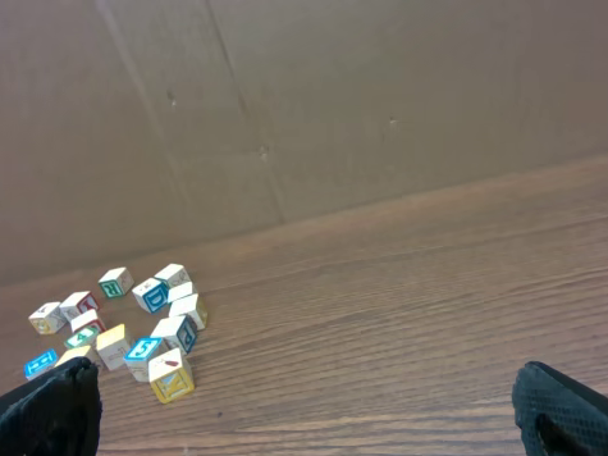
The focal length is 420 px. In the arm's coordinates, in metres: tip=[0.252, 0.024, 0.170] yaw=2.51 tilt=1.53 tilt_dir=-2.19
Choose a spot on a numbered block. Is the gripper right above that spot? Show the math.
Numbered block: at (150, 346)
Where the gripper would land: below the picture
Gap right in the picture ≈ -0.216 m
Gap up in the picture ≈ 0.239 m
Picture right, in the arm's axes = (cos(yaw), sin(yaw)) = (cos(2.51), sin(2.51)) = (-0.807, 0.590)
Picture up, in the arm's axes = (-sin(yaw), cos(yaw)) = (-0.590, -0.807)
Move = gap right * picture right + gap up * picture up = -0.216 * (-0.807, 0.590) + 0.239 * (-0.590, -0.807) = (0.033, -0.320) m
New position = tip + move = (0.252, 0.024) + (0.033, -0.320) = (0.285, -0.296) m
Distance to move = sqrt(0.033^2 + (-0.320)^2) = 0.322 m
Lined up (within 0.02 m)? 0.322 >= 0.02, so no
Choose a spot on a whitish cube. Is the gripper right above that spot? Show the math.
Whitish cube: at (113, 341)
Where the gripper would land: below the picture
Gap right in the picture ≈ -0.268 m
Gap up in the picture ≈ 0.262 m
Picture right, in the arm's axes = (cos(yaw), sin(yaw)) = (cos(2.51), sin(2.51)) = (-0.807, 0.590)
Picture up, in the arm's axes = (-sin(yaw), cos(yaw)) = (-0.590, -0.807)
Move = gap right * picture right + gap up * picture up = -0.268 * (-0.807, 0.590) + 0.262 * (-0.590, -0.807) = (0.062, -0.370) m
New position = tip + move = (0.252, 0.024) + (0.062, -0.370) = (0.314, -0.346) m
Distance to move = sqrt(0.062^2 + (-0.370)^2) = 0.375 m
Lined up (within 0.02 m)? 0.375 >= 0.02, so no
